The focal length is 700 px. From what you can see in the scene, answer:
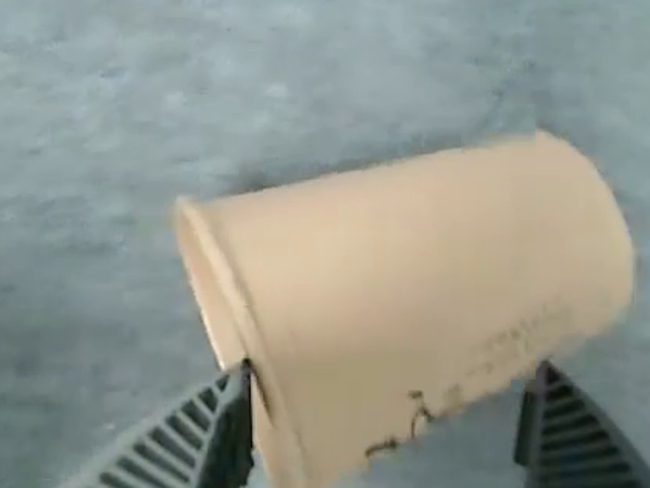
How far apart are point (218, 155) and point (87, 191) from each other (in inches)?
1.30

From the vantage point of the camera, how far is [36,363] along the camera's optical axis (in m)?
0.164

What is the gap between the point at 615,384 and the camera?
0.178 m

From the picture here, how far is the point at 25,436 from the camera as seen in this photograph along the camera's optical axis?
16.4 cm

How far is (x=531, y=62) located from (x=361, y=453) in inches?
4.30

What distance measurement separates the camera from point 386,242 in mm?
136

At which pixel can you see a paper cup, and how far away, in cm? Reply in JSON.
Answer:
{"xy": [406, 287], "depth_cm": 13.3}

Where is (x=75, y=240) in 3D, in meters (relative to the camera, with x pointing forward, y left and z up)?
(0.168, 0.060, 0.001)

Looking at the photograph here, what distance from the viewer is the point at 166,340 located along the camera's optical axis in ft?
0.556

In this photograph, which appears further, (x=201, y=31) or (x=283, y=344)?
(x=201, y=31)

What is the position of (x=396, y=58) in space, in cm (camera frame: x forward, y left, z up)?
(17.9, -1.8, 4.7)

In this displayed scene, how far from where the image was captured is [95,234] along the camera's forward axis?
6.64 inches

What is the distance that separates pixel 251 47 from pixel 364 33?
0.094ft

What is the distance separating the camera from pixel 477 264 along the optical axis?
140mm

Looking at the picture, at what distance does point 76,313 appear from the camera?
16.6 cm

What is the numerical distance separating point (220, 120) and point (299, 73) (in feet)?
0.075

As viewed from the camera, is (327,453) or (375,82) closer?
(327,453)
